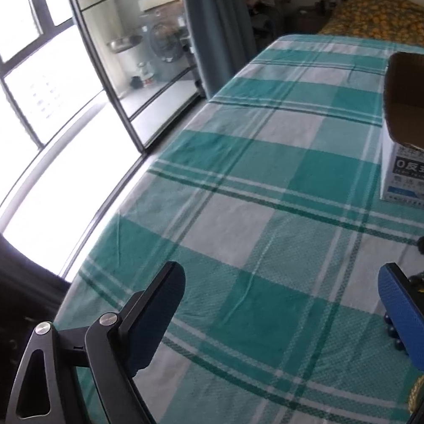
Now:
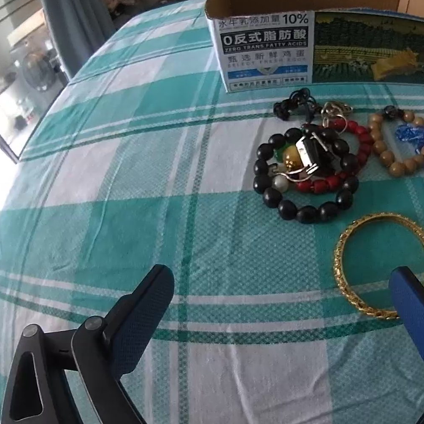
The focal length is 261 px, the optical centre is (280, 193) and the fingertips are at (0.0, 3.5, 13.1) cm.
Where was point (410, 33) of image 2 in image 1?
out of view
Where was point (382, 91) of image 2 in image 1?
out of view
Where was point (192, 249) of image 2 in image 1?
[323, 348]
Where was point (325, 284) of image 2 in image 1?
[401, 399]
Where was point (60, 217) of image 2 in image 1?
[199, 265]
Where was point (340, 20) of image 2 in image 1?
out of view
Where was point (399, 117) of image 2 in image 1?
out of view
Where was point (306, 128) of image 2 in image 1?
out of view
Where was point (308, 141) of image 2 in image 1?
out of view
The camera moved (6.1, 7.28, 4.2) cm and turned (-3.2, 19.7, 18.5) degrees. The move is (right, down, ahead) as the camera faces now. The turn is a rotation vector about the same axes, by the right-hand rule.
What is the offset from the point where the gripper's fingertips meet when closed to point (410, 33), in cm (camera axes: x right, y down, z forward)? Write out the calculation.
In image 1: out of view, so can't triangulate
Depth by eye ≈ 19.4 cm
Right of the camera ≈ 12.6 cm
Down from the camera ≈ -15.5 cm
From the fingertips = (right, down, depth) − fingertips = (12.6, -15.5, 19.4) − (0.0, 3.5, 13.1) = (12.6, -19.0, 6.3) cm
If I closed now, would that point be between the fingertips? no
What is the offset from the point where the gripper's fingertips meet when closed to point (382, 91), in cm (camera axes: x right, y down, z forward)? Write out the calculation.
In image 1: out of view, so can't triangulate
Depth by eye ≈ 24.0 cm
Right of the camera ≈ 10.6 cm
Down from the camera ≈ -10.6 cm
From the fingertips = (right, down, depth) − fingertips = (10.6, -10.6, 24.0) − (0.0, 3.5, 13.1) = (10.6, -14.1, 10.9) cm
If I closed now, would that point be between the fingertips? no
